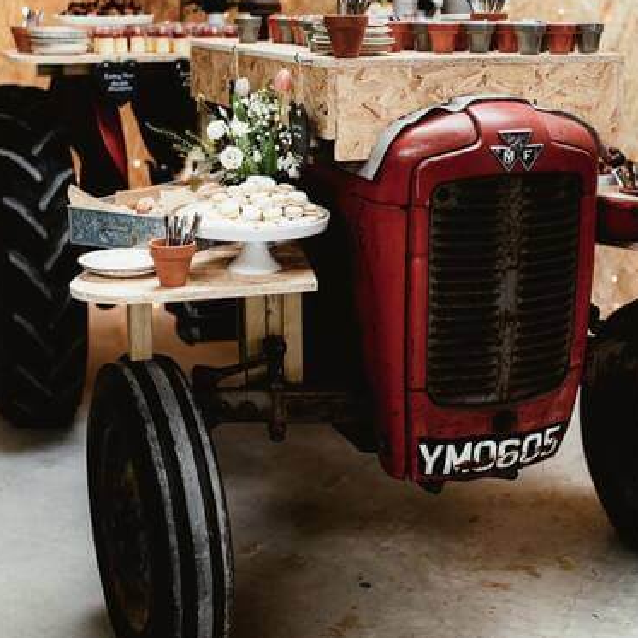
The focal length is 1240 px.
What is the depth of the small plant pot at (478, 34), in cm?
340.4
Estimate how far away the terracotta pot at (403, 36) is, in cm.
356.1
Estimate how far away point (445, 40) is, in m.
3.42
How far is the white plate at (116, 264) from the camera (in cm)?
296.9
